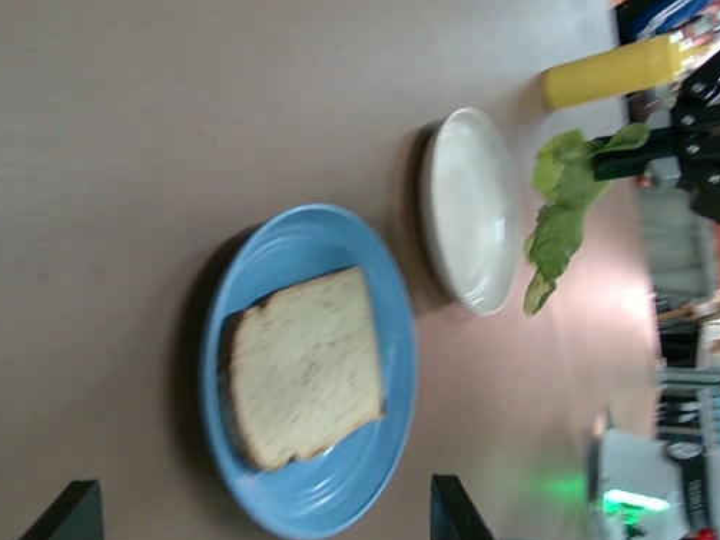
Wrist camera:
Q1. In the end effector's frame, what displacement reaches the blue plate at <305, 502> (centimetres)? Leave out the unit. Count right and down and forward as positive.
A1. (1.0, 8.9, 16.8)

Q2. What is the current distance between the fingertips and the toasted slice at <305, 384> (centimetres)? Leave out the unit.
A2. 17.1

